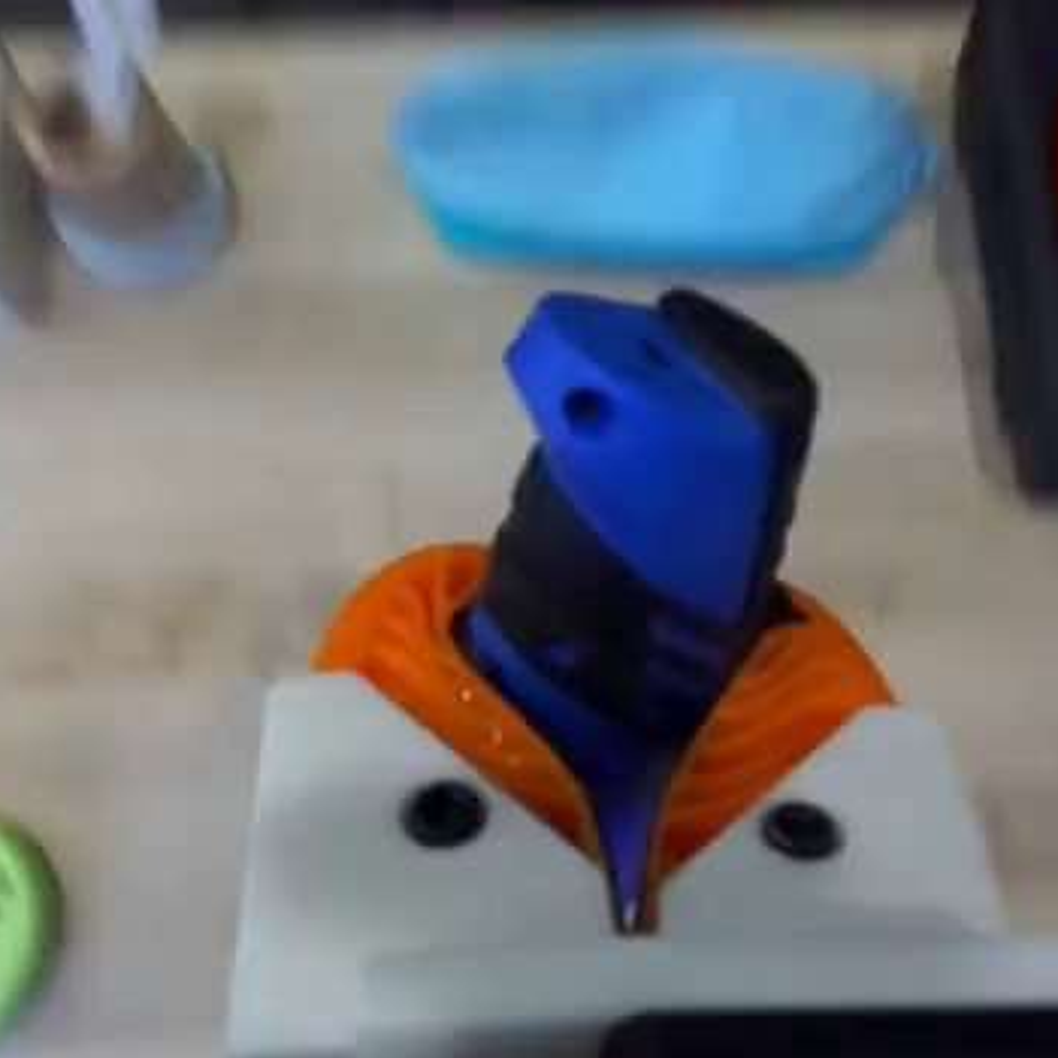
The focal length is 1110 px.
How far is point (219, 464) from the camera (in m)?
0.509
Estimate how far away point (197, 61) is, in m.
0.576
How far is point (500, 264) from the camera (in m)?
0.544
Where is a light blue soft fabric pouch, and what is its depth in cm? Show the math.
Position in the image: (593, 152)
Edges: (397, 141), (931, 166)
Size in pixels = √((931 − 397)² + (166 − 141)²) = 535 px
True size ≈ 23.9 cm
Depth = focal length × true size ÷ size in pixels = 1110 × 23.9 ÷ 535 = 49.6 cm
